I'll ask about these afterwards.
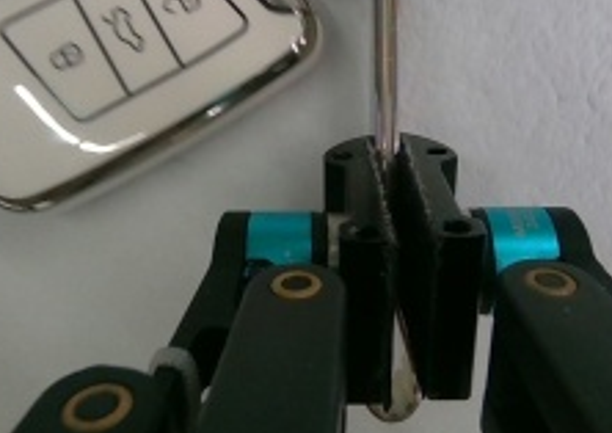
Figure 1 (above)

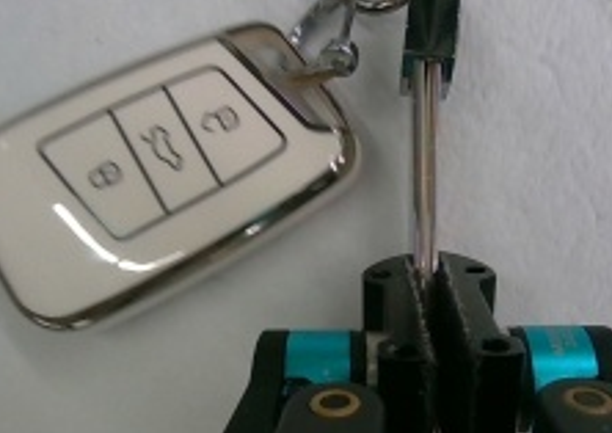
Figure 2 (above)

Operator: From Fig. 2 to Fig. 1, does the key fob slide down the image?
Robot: No
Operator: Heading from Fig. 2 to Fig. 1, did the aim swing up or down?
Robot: Down
